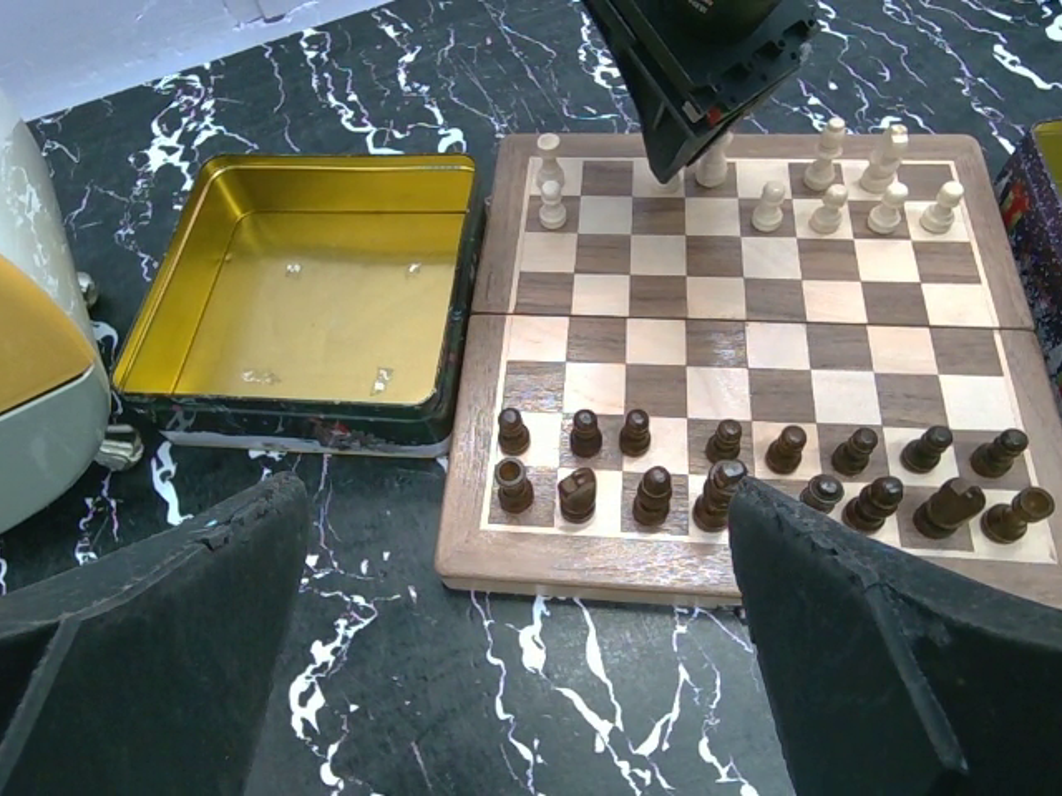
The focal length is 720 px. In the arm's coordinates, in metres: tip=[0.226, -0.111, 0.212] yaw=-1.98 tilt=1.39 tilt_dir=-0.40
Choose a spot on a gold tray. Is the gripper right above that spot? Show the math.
Gold tray: at (299, 302)
Going straight down, the gripper lands at: (553, 661)
Offset right in the image ≈ -0.149 m
Offset up in the image ≈ 0.209 m
Image right, in the arm's axes = (cos(yaw), sin(yaw)) = (cos(-1.98), sin(-1.98)) = (-0.398, -0.917)
Image up, in the arm's axes = (-sin(yaw), cos(yaw)) = (0.917, -0.398)
Move = offset right · image right + offset up · image up = -0.149 · (-0.398, -0.917) + 0.209 · (0.917, -0.398) = (0.251, 0.053) m
Goal = tip + move = (0.226, -0.111) + (0.251, 0.053) = (0.477, -0.058) m
Distance to move = √(0.251² + 0.053²) = 0.257 m
Lined up (within 0.02 m)? 0.257 ≥ 0.02, so no
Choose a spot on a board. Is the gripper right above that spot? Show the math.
Board: at (661, 310)
Going straight down, the gripper lands at: (553, 661)
Offset right in the image ≈ 0.061 m
Offset up in the image ≈ 0.174 m
Image right, in the arm's axes = (cos(yaw), sin(yaw)) = (cos(-1.98), sin(-1.98)) = (-0.398, -0.917)
Image up, in the arm's axes = (-sin(yaw), cos(yaw)) = (0.917, -0.398)
Move = offset right · image right + offset up · image up = 0.061 · (-0.398, -0.917) + 0.174 · (0.917, -0.398) = (0.135, -0.125) m
Goal = tip + move = (0.226, -0.111) + (0.135, -0.125) = (0.361, -0.236) m
Distance to move = √(0.135² + (-0.125)²) = 0.184 m
Lined up (within 0.02 m)? 0.184 ≥ 0.02, so no
